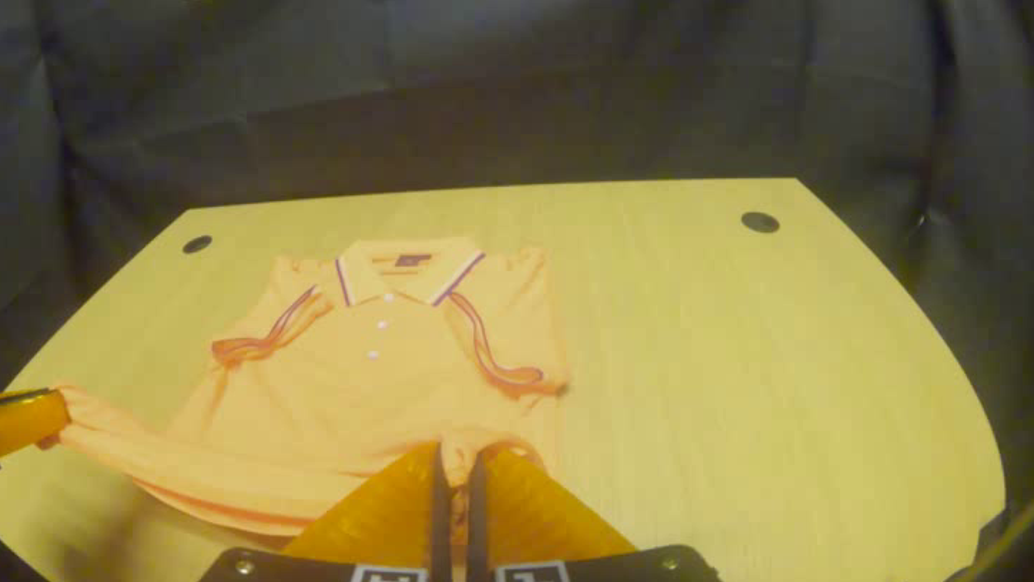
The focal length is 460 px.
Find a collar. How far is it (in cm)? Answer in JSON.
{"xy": [455, 253], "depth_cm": 54.9}
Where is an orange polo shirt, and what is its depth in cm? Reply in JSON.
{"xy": [391, 353], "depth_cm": 41.8}
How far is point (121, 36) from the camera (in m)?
0.629
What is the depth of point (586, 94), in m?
0.612
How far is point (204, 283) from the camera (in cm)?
56.8
